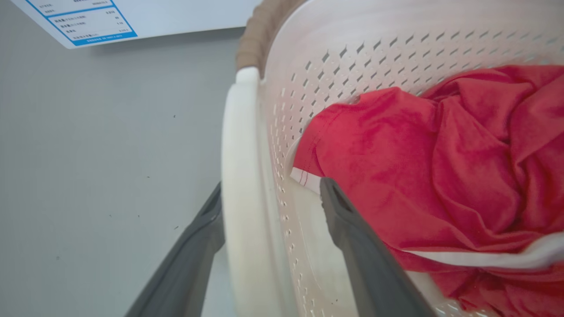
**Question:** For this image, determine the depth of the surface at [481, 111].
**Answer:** 0.166 m

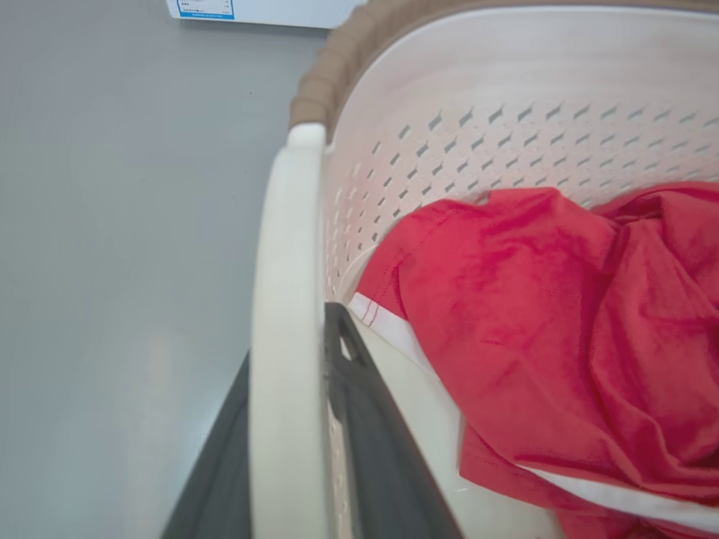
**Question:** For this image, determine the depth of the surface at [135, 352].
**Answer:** 0.339 m

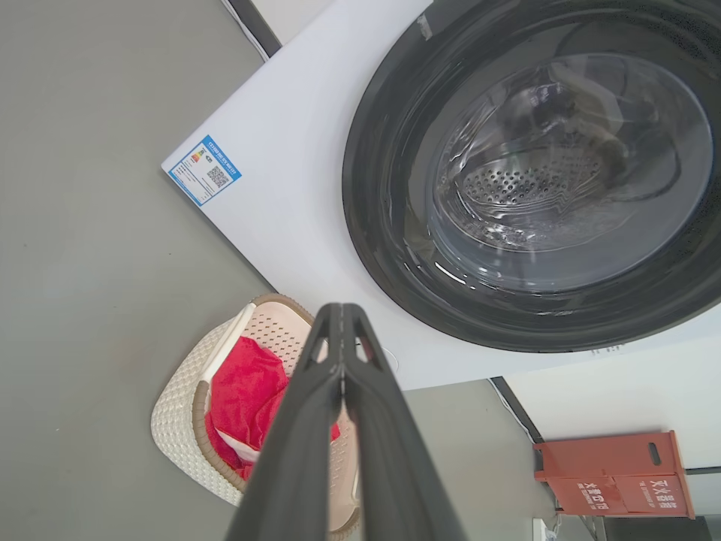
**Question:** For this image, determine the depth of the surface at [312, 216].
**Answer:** 0.539 m

